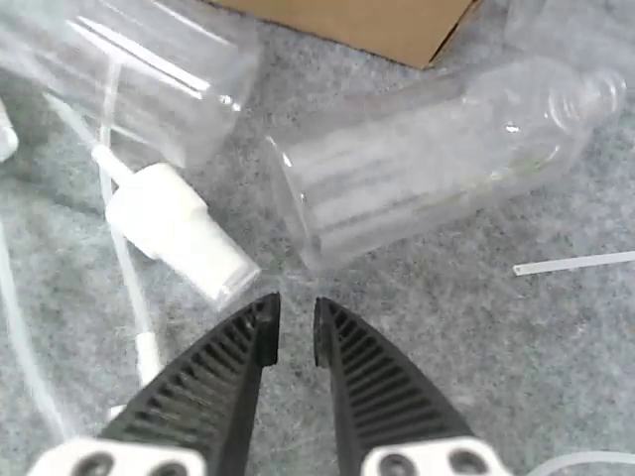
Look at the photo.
Using depth, how far is the thin dip tube seen at [132, 278] from the spot at [556, 259] (m)? Reply in plain English.
~0.139 m

The spot at [509, 147] is how far from the spot at [413, 376] (m)? Reply in plain English.
~0.095 m

Looking at this photo, is the spot at [413, 376] or the thin dip tube seen at [132, 278] farther from where the picture was taken? Reply in plain English.
The thin dip tube seen at [132, 278] is further.

